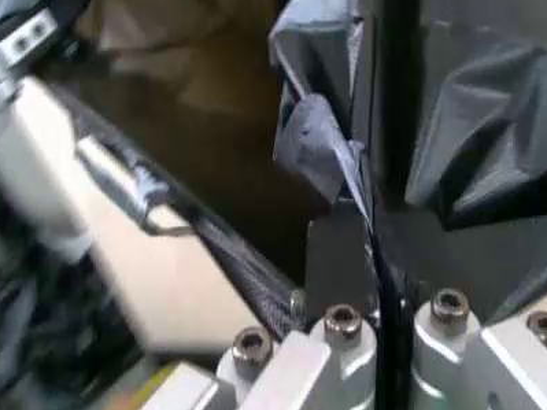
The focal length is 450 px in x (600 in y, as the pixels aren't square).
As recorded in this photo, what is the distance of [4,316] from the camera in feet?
3.198

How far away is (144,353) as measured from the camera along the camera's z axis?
0.813 meters

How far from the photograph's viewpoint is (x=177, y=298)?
69.8 cm

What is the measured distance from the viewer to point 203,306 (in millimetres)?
683

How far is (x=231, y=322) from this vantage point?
2.224ft

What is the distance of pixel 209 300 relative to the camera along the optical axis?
2.209 feet

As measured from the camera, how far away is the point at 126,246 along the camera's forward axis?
2.251 feet

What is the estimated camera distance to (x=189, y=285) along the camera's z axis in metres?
0.674
